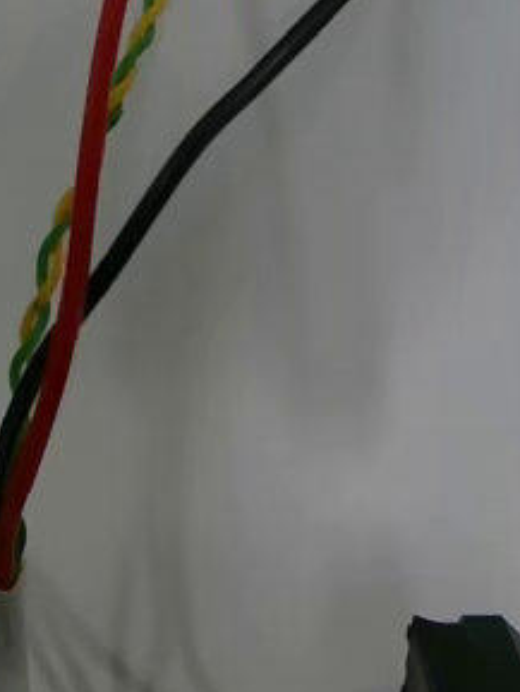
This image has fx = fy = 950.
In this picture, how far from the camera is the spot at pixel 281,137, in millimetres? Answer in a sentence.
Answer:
From where the picture was taken, the spot at pixel 281,137 is about 107 millimetres away.
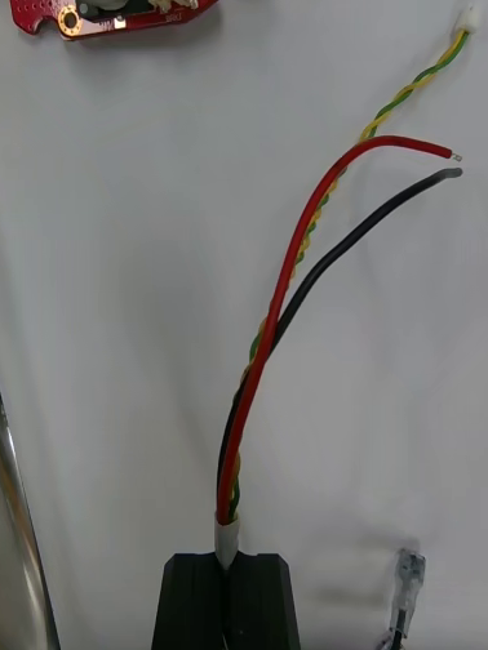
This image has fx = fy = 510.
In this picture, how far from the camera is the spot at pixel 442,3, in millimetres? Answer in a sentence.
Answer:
From where the picture was taken, the spot at pixel 442,3 is about 110 millimetres away.
